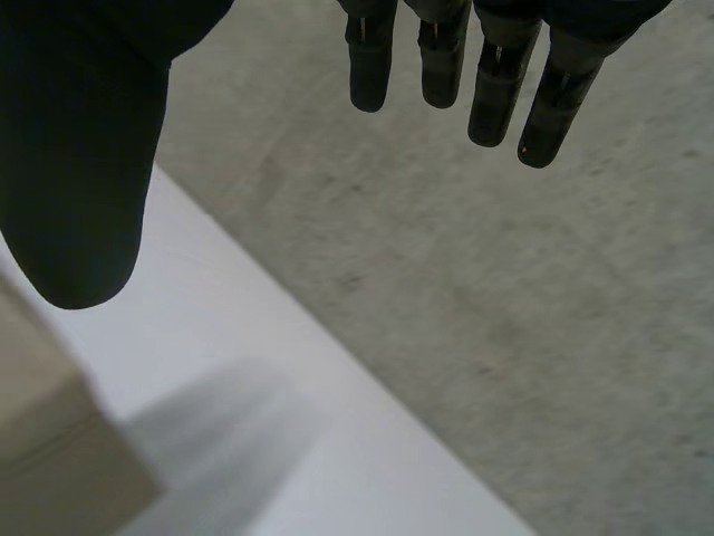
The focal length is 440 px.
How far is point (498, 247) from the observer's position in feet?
1.75

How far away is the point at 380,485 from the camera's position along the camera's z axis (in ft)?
1.41

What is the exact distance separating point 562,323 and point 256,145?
455mm

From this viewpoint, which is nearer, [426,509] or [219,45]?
[426,509]

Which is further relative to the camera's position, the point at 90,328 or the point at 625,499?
the point at 625,499

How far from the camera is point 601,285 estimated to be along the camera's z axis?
50.9cm

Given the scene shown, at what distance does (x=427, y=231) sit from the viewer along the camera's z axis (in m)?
0.55

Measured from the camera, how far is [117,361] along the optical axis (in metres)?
0.37

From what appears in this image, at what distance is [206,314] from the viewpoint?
0.47 metres

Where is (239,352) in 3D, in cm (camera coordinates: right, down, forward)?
(-11.8, 9.1, 45.5)

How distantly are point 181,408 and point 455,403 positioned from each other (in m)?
0.34

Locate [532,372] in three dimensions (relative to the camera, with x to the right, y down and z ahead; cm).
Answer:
(21.9, 13.2, 53.4)

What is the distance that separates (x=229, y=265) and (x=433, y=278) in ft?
0.85

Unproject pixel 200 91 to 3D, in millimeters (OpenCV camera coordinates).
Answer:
(-215, -244, 615)

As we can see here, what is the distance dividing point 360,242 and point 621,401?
14.37 inches

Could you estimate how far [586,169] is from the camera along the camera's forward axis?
0.51m

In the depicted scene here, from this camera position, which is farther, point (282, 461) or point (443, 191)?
point (443, 191)

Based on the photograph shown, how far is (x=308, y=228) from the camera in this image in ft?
1.94

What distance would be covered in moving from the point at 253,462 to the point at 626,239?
461 mm

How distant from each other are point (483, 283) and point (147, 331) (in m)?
0.38

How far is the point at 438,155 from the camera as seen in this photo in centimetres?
54.5
